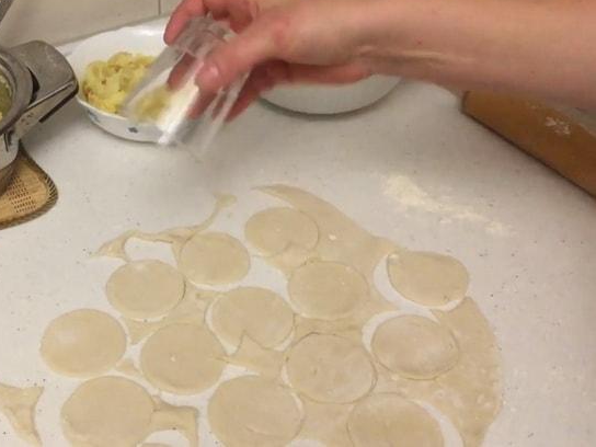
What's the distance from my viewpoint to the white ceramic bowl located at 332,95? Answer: approximately 42.3 inches
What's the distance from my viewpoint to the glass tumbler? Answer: approximately 34.6 inches
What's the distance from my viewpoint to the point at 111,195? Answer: approximately 40.2 inches
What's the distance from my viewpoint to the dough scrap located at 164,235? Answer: approximately 38.8 inches
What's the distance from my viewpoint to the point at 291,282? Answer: approximately 37.6 inches
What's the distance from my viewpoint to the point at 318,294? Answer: approximately 37.3 inches
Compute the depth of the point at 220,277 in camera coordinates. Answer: approximately 37.6 inches
